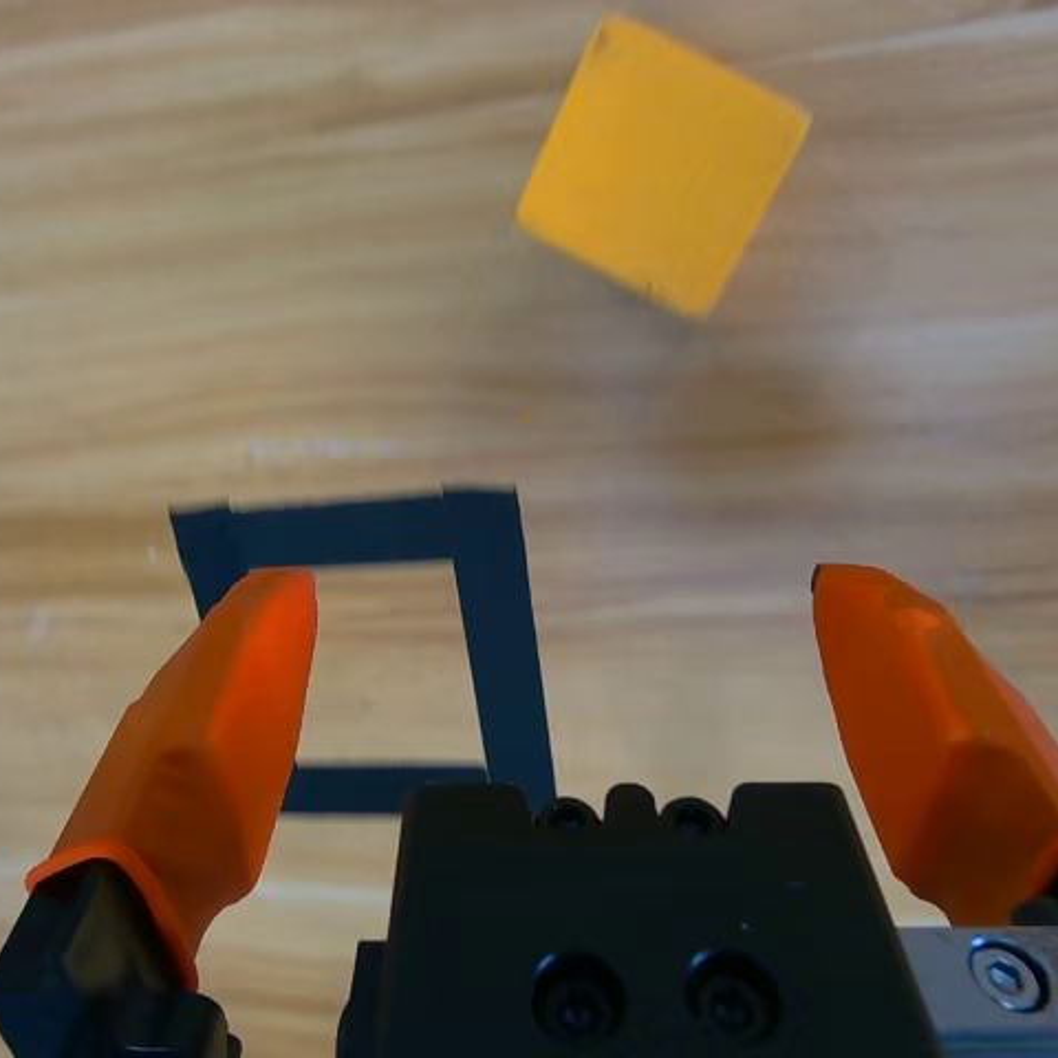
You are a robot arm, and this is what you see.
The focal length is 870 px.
width of the yellow cube seen at (666, 155) in scene = 40 mm.
depth to the yellow cube seen at (666, 155) = 148 mm.
